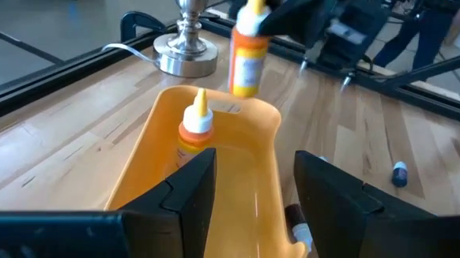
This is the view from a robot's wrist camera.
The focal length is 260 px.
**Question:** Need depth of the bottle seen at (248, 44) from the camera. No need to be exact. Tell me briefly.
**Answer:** Around 0.22 meters.

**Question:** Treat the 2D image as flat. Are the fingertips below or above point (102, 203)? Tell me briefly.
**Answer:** The fingertips appear above point (102, 203) in the 2D image.

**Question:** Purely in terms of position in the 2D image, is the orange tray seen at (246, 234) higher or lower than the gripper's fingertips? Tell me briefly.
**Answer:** In the 2D image, the orange tray seen at (246, 234) appears lower than the gripper's fingertips.

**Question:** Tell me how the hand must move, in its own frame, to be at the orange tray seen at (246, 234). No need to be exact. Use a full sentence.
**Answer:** Travel 0.00 meters to the left, 0.15 meters down and 0.11 meters forward.

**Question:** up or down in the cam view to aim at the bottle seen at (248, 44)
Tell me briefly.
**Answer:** Nudge it up.

